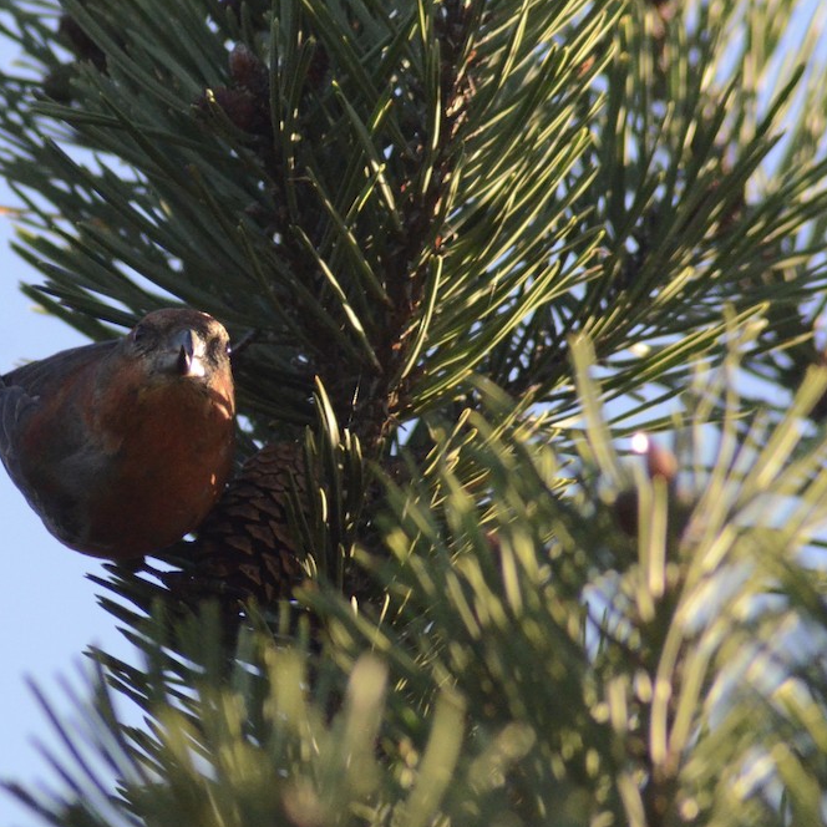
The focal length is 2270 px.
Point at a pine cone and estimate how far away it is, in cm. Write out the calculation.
Location: (255, 527)
Edges: (234, 594), (282, 442)
Size in the image = sqrt((282 - 234)^2 + (594 - 442)^2) = 159 px
Actual size: about 4.4 cm
Distance from the camera = focal length * actual size / size in the image = 2270 * 4.4 / 159 = 62.8 cm
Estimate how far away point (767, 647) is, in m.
0.430
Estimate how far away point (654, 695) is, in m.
0.432
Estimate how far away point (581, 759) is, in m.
0.436
